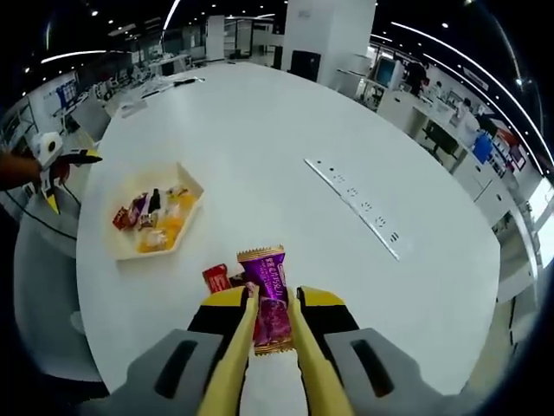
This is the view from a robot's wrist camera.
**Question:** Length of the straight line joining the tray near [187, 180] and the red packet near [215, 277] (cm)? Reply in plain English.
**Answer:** Best guess: 19.0cm.

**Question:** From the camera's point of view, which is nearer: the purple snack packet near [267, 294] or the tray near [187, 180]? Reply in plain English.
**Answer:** The purple snack packet is closer.

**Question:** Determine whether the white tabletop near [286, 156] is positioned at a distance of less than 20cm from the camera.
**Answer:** No.

